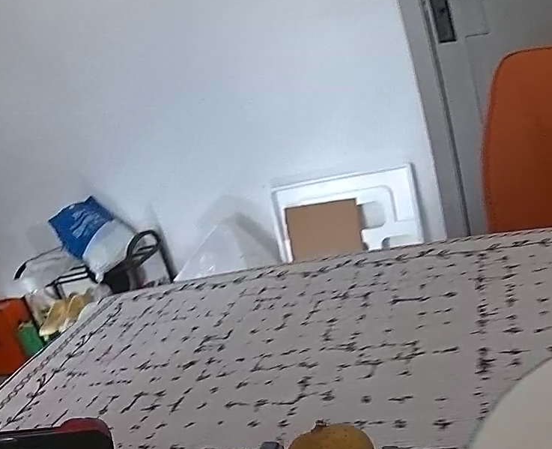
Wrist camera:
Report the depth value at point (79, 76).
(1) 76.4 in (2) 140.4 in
(1)
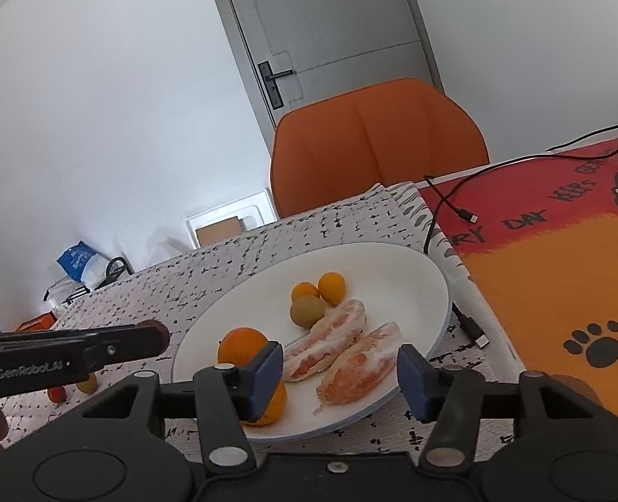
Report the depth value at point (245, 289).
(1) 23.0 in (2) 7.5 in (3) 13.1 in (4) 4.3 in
(3)
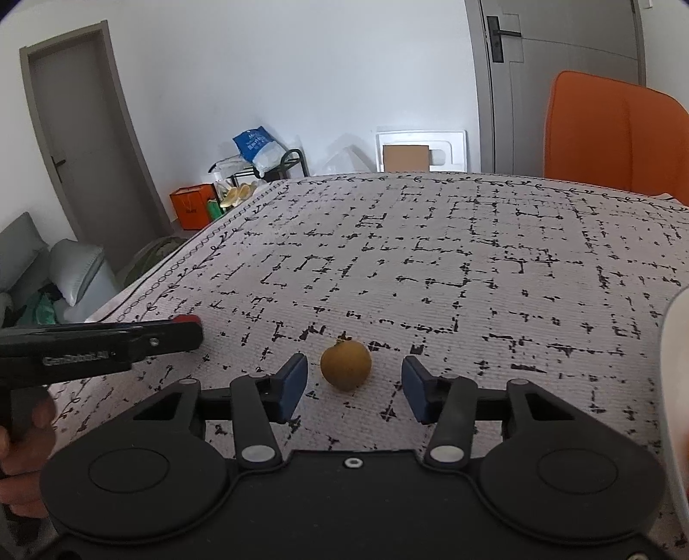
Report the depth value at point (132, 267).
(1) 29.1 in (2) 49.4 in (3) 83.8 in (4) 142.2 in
(3)
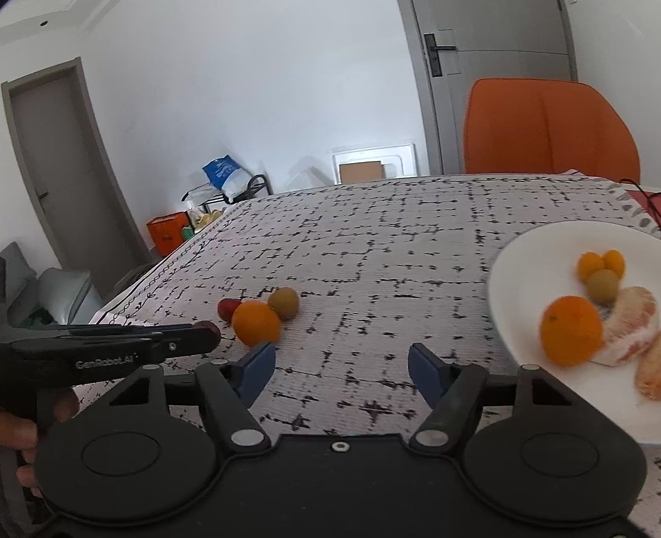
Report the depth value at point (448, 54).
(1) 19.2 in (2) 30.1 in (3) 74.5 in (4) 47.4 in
(4)
